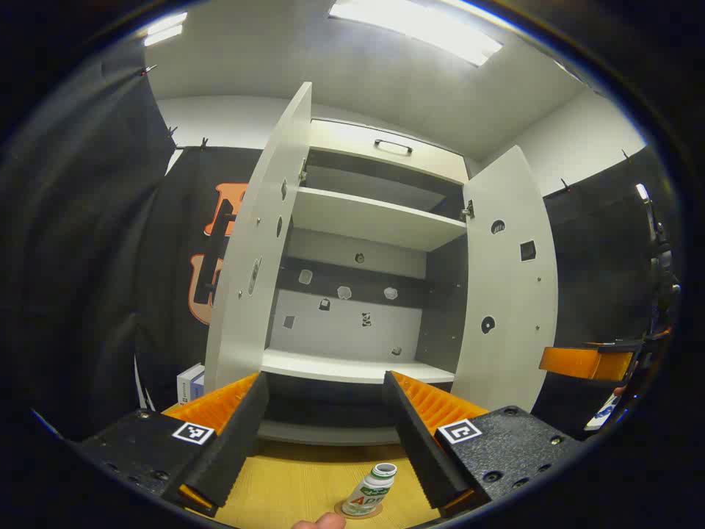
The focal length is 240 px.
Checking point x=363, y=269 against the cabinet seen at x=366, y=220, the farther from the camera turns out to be point x=363, y=269.
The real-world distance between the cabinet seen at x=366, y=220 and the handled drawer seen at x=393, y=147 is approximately 279 mm.
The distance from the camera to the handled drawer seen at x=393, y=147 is 630 mm.
